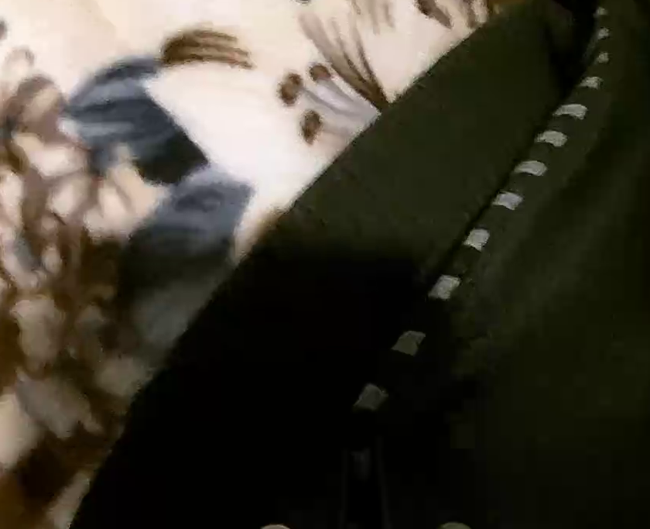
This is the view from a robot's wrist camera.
> Between pixel (529, 12) and pixel (299, 111), what's closest to the camera?
pixel (299, 111)
> How much distance separates the camera from pixel (321, 98)?
13.5 cm
> Which one's nearer, pixel (219, 101) or pixel (434, 42)?
pixel (219, 101)
> How far away from the viewer does pixel (373, 135) sit?
13.8 cm
